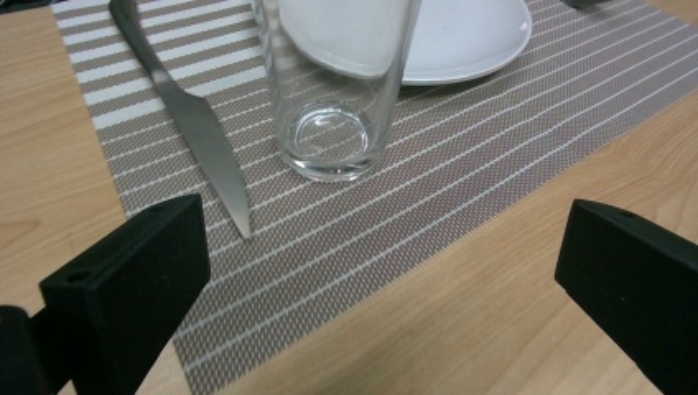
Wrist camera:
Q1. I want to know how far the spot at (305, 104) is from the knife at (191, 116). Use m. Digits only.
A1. 0.090

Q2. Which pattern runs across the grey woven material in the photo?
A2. White stripes

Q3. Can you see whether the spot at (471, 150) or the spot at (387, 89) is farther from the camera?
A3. spot at (471, 150)

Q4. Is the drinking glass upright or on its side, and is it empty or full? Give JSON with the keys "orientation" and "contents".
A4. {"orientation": "upright", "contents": "empty"}

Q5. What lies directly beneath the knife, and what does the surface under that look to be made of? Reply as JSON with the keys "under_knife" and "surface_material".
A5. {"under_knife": "placemat", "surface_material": "wood"}

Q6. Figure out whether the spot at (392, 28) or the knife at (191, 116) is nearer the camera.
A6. spot at (392, 28)

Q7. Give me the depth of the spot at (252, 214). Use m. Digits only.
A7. 0.166

